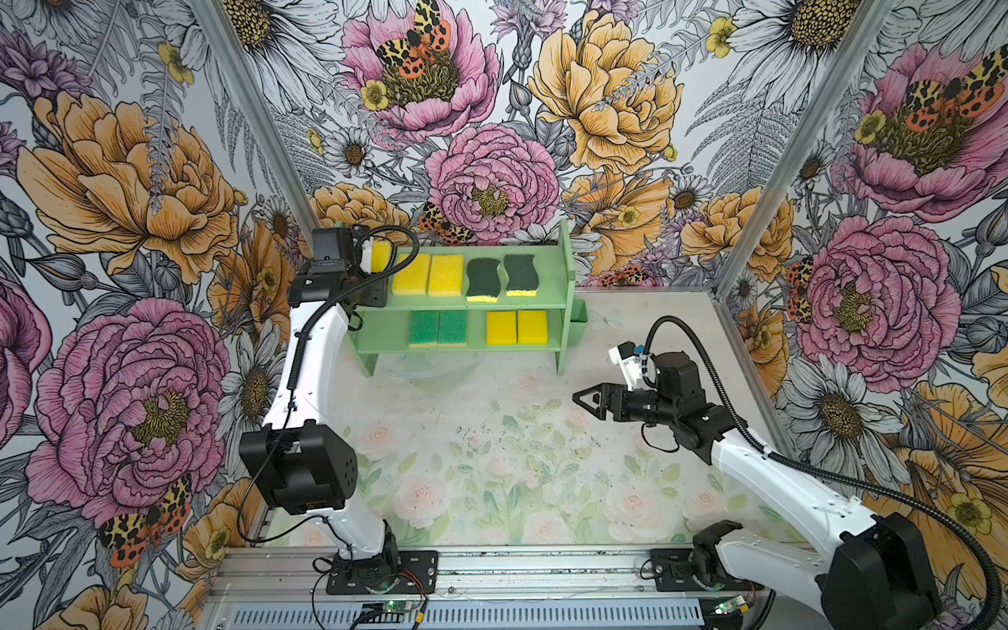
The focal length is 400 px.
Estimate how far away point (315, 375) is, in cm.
48.4
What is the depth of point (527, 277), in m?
0.86
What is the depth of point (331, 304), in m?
0.53
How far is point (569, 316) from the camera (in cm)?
84.7
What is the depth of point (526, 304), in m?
0.83
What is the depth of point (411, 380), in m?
1.03
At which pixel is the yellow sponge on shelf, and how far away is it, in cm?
(532, 325), 96.2 cm
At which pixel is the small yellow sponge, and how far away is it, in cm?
(501, 325), 96.0 cm
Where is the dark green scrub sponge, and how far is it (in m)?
(523, 282), 0.846 m
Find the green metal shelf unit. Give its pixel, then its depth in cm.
(448, 300), 83.4 cm
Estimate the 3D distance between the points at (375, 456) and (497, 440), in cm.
27.9
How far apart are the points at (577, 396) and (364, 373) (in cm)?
56.1
